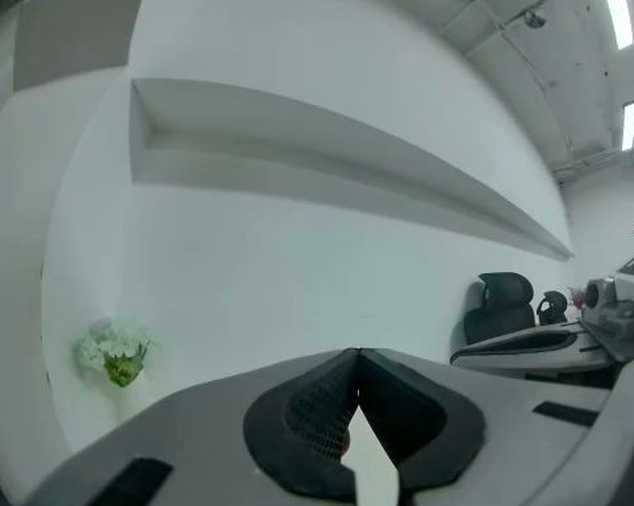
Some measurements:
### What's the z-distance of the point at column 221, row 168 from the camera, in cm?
approximately 43 centimetres

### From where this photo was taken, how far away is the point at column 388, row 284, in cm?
approximately 52 centimetres

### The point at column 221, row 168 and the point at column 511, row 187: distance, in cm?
approximately 116 centimetres

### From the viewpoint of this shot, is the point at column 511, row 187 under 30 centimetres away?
no

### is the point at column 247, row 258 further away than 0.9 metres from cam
no

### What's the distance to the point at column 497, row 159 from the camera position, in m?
approximately 0.63 metres

